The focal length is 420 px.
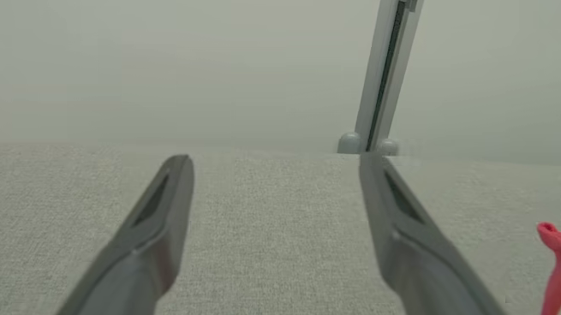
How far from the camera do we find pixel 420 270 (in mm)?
75

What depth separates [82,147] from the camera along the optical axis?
43.2cm

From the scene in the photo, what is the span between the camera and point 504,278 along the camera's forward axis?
291 mm

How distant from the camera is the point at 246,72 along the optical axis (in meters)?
0.724

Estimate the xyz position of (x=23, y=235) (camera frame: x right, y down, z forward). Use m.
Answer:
(-0.182, 0.056, 0.300)

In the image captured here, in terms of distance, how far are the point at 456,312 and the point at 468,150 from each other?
807mm

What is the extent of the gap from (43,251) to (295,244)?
0.567ft

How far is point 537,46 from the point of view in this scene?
0.696m

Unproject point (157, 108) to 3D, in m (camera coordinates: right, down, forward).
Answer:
(-0.220, -0.089, 0.752)

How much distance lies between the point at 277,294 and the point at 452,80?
0.596m

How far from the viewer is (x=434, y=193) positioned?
0.394 meters

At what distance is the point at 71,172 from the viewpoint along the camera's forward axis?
15.06 inches

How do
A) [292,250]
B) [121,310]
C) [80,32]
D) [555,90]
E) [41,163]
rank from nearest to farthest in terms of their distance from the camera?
[121,310] → [292,250] → [41,163] → [80,32] → [555,90]

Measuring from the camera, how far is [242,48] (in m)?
0.703

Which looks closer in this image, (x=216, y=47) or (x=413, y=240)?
(x=413, y=240)

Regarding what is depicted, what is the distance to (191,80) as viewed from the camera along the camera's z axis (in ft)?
2.390

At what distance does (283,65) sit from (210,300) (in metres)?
0.525

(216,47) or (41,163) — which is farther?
(216,47)

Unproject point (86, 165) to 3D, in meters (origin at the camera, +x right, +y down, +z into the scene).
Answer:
(-0.182, 0.008, 0.396)

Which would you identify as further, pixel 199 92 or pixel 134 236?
pixel 199 92

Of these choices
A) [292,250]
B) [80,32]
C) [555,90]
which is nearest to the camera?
[292,250]

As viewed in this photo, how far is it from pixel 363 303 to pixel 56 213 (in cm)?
23.7

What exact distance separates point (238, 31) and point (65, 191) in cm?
42.4
